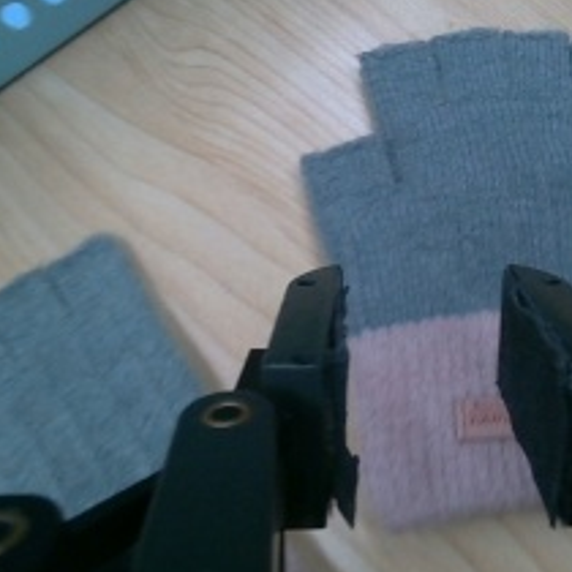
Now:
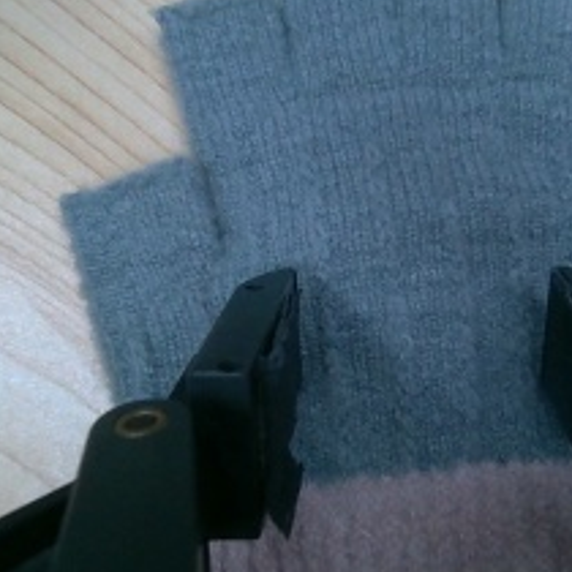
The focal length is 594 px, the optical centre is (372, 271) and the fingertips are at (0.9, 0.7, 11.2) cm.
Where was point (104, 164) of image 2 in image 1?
[318, 142]
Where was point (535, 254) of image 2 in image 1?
out of view
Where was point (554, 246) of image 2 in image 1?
out of view
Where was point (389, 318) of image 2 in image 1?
[502, 223]
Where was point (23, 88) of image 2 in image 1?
[271, 98]
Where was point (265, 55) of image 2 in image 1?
[426, 80]
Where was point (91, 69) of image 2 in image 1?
[312, 88]
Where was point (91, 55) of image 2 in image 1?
[313, 80]
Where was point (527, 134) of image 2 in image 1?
out of view
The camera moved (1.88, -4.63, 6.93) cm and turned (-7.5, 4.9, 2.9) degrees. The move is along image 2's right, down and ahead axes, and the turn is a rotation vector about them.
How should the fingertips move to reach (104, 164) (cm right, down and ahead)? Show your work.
Match in image 1: (318, 142)
Lens distortion: small
Without the rotation = (318, 142) rotated by (7.5, -4.9, -2.9) degrees = (254, 60)
Parallax in x = 254 − 104 = 150 px
Pixels from centre = 254 − 372 = -118 px
Depth = (focal length × move right − pixels from centre × move ahead) ÷ parallax = (594 × 1.88 − (-118) × 6.93) ÷ 150 = (1116.72 − (-817.74)) ÷ 150 = 1934.46 ÷ 150 = 12.9 cm
Right of the camera = (x − centre x) × depth ÷ focal length = (104 − 372) × 12.9 ÷ 594 = -5.8 cm
Down from the camera = (y − centre y) × depth ÷ focal length = (164 − 271) × 12.9 ÷ 594 = -2.3 cm
Offset = (right, down, depth) − fingertips = (-5.8, -2.3, 12.9) − (0.9, 0.7, 11.2) = (-6.7, -3.0, 1.7) cm
Between the fingers? no
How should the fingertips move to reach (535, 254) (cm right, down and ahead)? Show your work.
Match in image 1: out of view, so can't triangulate
Depth ≈ 10.4 cm
Right of the camera = (x − centre x) × depth ÷ focal length = (535 − 372) × 10.4 ÷ 594 = 2.9 cm
Down from the camera = (y − centre y) × depth ÷ focal length = (254 − 271) × 10.4 ÷ 594 = -0.3 cm
Offset = (right, down, depth) − fingertips = (2.9, -0.3, 10.4) − (0.9, 0.7, 11.2) = (2.0, -1.0, -0.8) cm
Between the fingers? maybe
